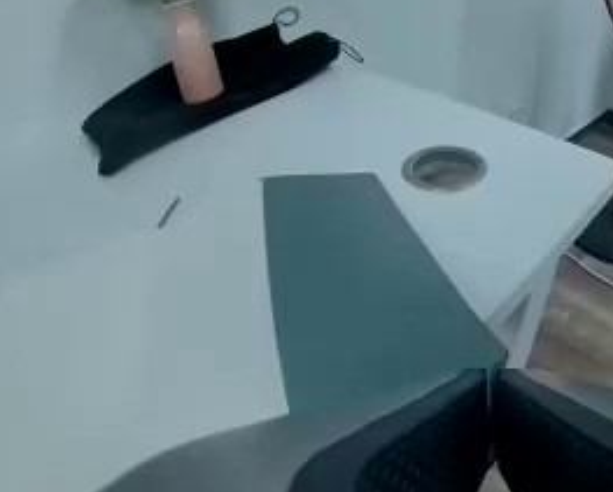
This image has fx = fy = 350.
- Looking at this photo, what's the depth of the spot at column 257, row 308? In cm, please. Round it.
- 20 centimeters
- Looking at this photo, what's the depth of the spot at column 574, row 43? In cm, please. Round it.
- 94 centimeters
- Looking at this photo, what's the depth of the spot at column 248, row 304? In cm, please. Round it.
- 21 centimeters
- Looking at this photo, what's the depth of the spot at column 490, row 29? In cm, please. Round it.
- 76 centimeters
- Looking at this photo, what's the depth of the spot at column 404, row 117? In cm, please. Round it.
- 33 centimeters
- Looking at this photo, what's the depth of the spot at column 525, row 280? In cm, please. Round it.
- 16 centimeters
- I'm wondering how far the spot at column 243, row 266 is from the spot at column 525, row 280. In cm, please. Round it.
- 16 centimeters
